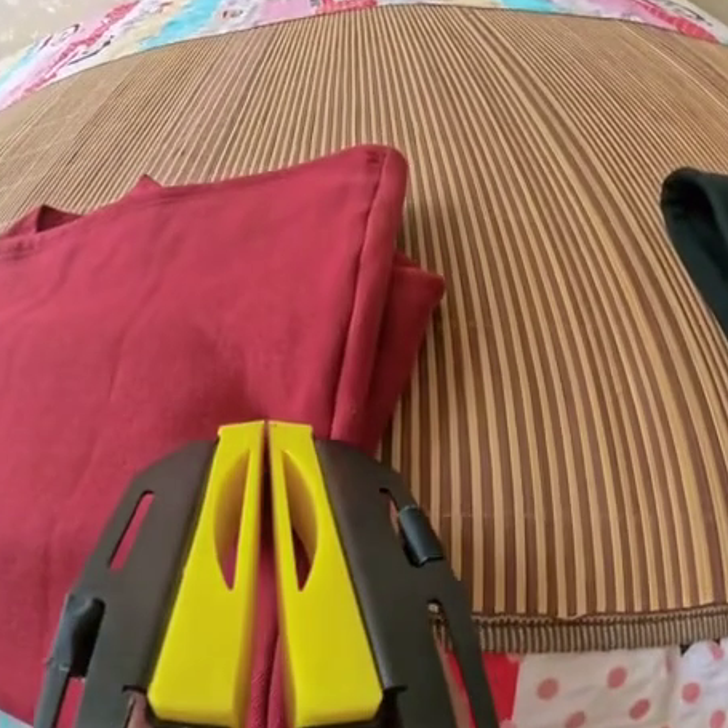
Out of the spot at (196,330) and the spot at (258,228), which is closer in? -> The nearer to the camera, of the spot at (196,330) and the spot at (258,228), is the spot at (196,330).
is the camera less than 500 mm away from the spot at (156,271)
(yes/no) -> yes
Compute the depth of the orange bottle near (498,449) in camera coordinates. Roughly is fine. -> I can't find the orange bottle in this picture.
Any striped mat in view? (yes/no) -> yes
